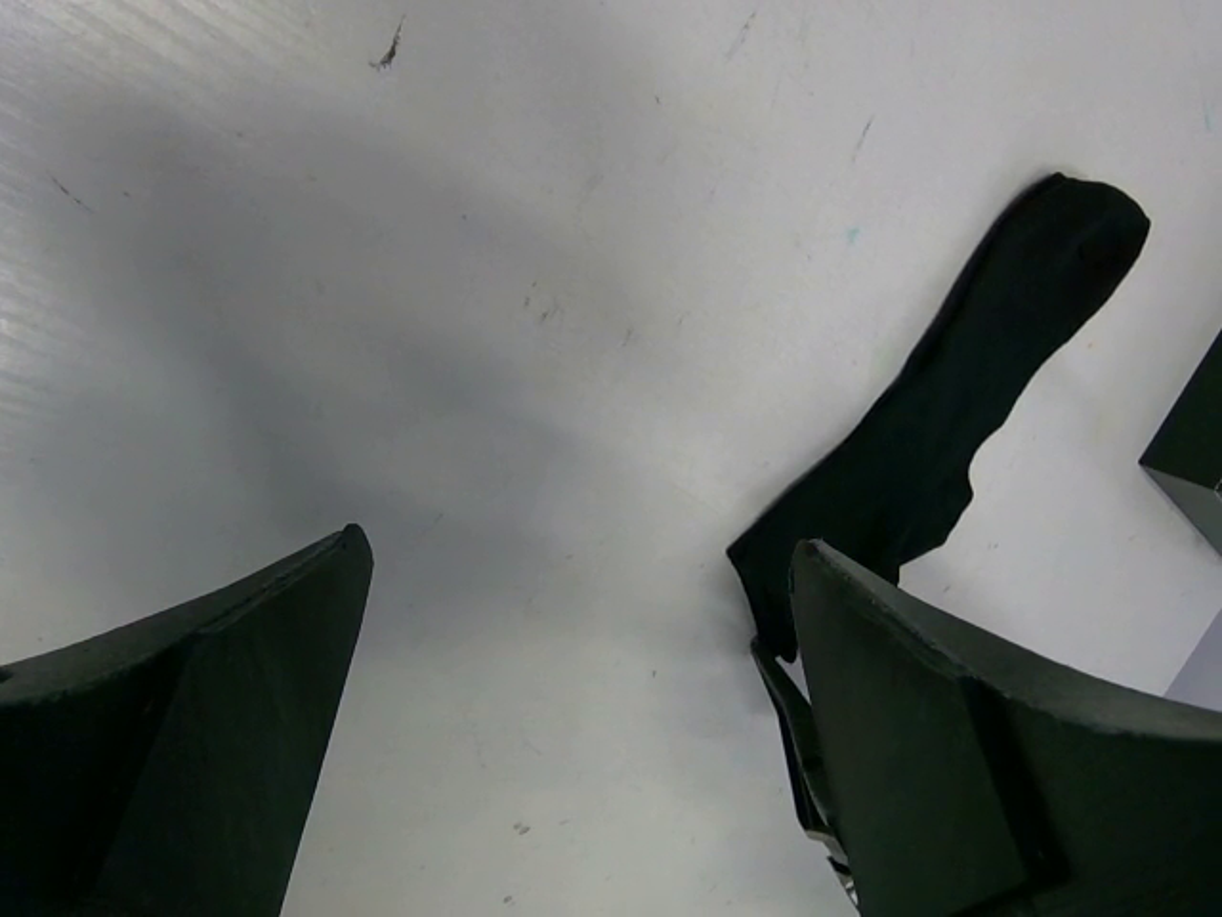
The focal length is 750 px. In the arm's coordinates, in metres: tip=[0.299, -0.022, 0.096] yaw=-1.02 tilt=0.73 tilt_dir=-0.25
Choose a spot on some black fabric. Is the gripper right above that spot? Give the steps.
Black fabric: at (888, 495)
Spot straight below the gripper: (428, 422)
Gap right in the picture ≈ 0.211 m
Gap up in the picture ≈ -0.072 m
Picture right, in the arm's axes = (cos(yaw), sin(yaw)) = (cos(-1.02), sin(-1.02)) = (0.523, -0.852)
Picture up, in the arm's axes = (-sin(yaw), cos(yaw)) = (0.852, 0.523)
Move = gap right × picture right + gap up × picture up = 0.211 × (0.523, -0.852) + (-0.072) × (0.852, 0.523) = (0.049, -0.217) m
Target = tip + move = (0.299, -0.022) + (0.049, -0.217) = (0.348, -0.239) m
Distance to move = √(0.049² + (-0.217)²) = 0.222 m
Lined up (within 0.02 m)? 0.222 ≥ 0.02, so no
